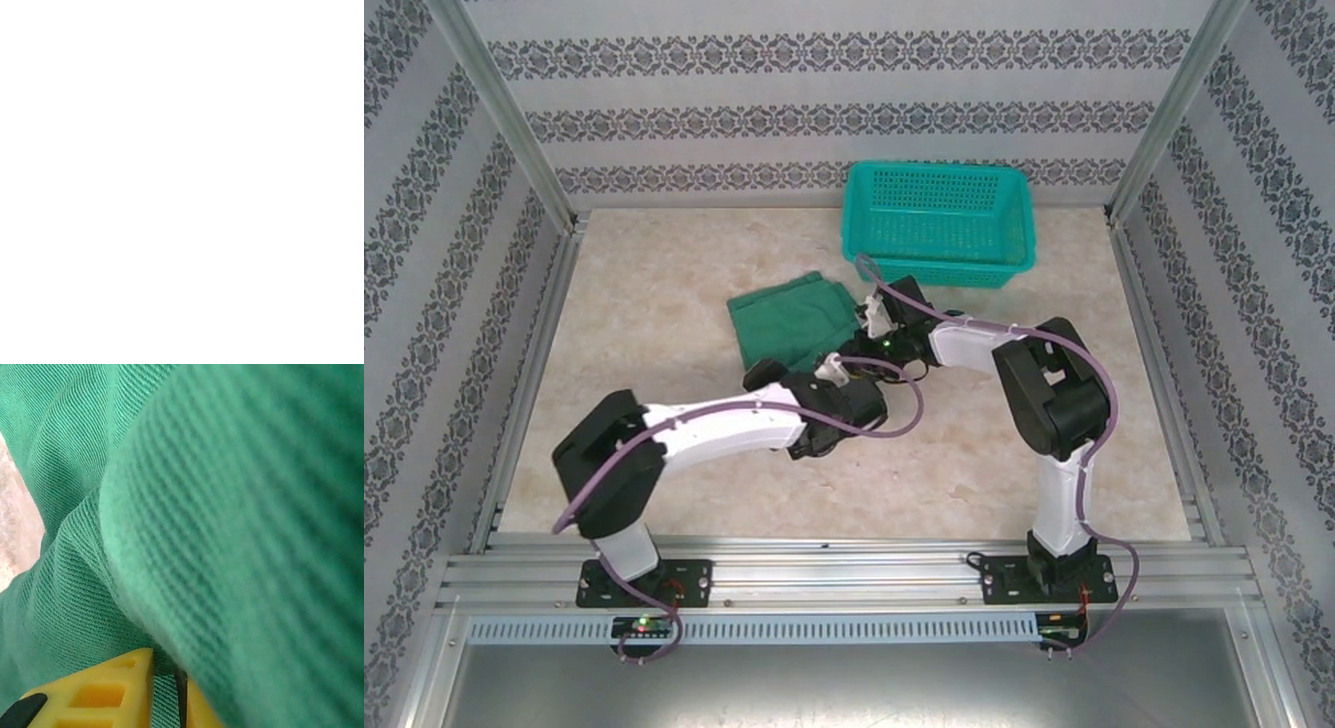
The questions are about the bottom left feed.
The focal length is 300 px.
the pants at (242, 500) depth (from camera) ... 6.1cm
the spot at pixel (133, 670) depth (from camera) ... 7.3cm
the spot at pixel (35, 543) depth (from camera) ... 25.3cm
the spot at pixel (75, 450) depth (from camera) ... 12.4cm
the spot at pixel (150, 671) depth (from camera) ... 7.9cm
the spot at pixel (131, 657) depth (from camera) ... 8.0cm
